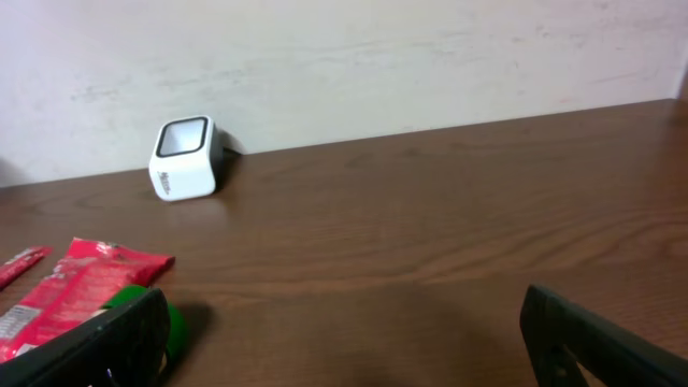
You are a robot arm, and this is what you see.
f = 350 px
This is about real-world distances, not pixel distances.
* **point-to-point distance point (100, 223)–point (317, 212):** 31.8 cm.
* **point (606, 129) camera depth:** 50.9 cm.
* **point (317, 212) or point (459, 130) farther away:** Point (459, 130).
* **point-to-point distance point (134, 282)–point (277, 294):** 14.2 cm.
* **closer to camera (point (277, 294) vs point (100, 223)):** Point (277, 294).
* **point (311, 266) camera depth:** 35.3 cm.
* **depth of point (134, 282):** 33.7 cm.
